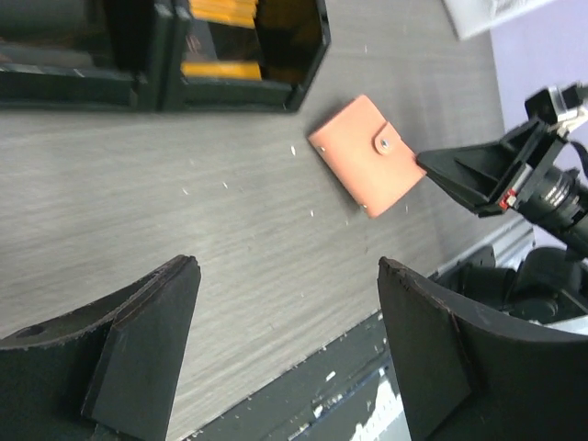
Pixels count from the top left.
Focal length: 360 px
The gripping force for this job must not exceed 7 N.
How wide does the hand have to open to take the wallet at column 367, row 154?
4.1 inches
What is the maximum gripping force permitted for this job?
7 N.
What distance separates the wallet at column 367, row 154 from the camera?
13.9 inches
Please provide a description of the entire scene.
A grey wood-grain surface is seen from above, with two dark gripper fingers at the lower edge of the view. A flat orange-brown item with a round snap lies on the surface, close to the tip of a black robotic gripper on the right. A dark open container or shelf holding something yellow-orange stands at the upper left.
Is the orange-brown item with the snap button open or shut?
Shut.
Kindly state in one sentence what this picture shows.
The picture shows a robot's workspace in which a small orange-brown item with a snap lies on a grey wood-grain surface near a black robotic gripper and a dark open container.
